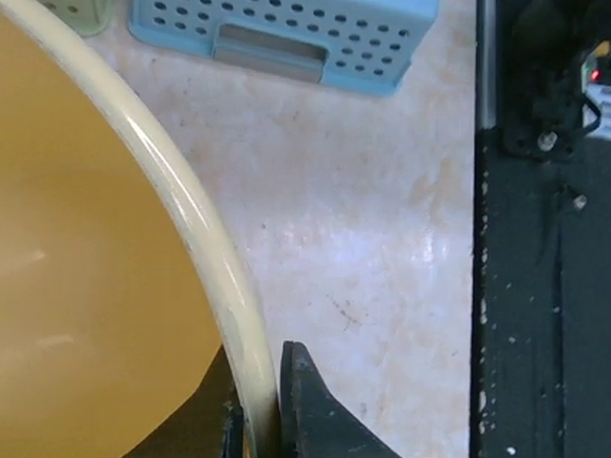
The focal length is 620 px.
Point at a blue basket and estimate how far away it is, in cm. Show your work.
Pixel: (304, 5)
Opposite edges: (131, 13), (436, 13)
Size in the image = 436 - 131 = 305 px
True size ≈ 20.4 cm
Distance from the camera = focal length × true size / size in the image = 620 × 20.4 / 305 = 41.5 cm
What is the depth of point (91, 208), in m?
0.192
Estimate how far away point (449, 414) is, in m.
0.431
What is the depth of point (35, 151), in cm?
18.4
